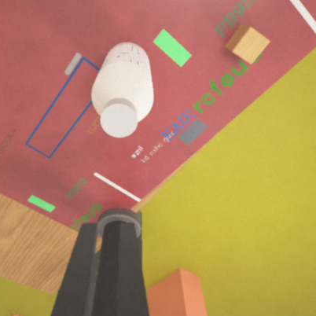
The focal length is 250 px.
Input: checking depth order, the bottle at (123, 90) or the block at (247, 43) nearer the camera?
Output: the bottle
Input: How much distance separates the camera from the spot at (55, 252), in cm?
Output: 56.4 cm
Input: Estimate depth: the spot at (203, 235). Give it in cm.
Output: 203.9 cm
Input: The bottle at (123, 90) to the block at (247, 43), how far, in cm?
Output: 18.0 cm
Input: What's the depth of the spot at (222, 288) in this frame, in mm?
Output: 2506 mm
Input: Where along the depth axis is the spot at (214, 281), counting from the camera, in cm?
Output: 243.6 cm
